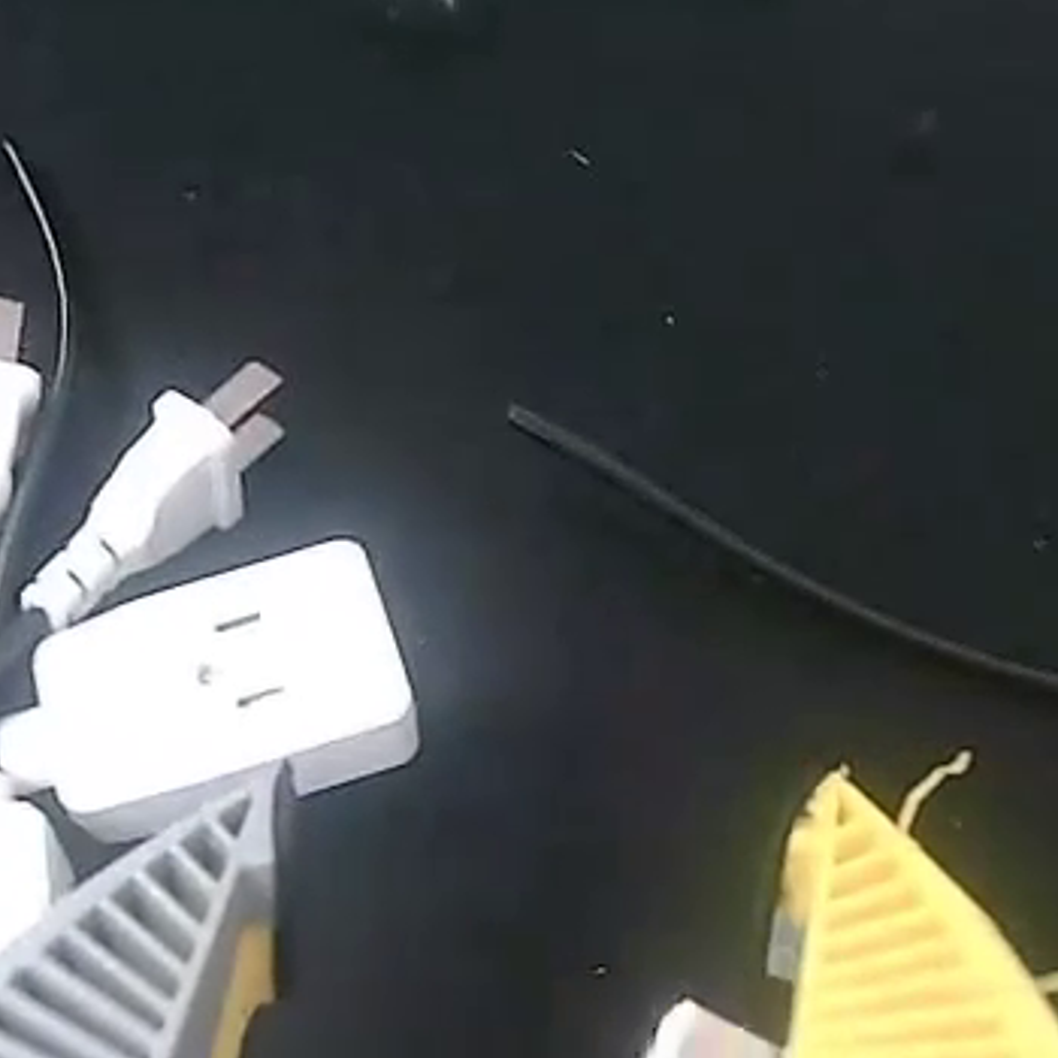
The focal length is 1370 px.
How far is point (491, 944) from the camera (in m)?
0.19
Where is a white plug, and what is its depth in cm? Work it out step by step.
Location: (234, 672)
Edge pixels: (2, 762), (396, 644)
Span in pixels = sqrt((396 - 2)^2 + (762 - 644)^2) = 411 px
Actual span: about 5.5 cm
Distance = focal length * actual span / span in pixels = 1370 * 5.5 / 411 = 18.3 cm
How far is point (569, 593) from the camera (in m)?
0.22
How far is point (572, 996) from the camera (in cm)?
19.1
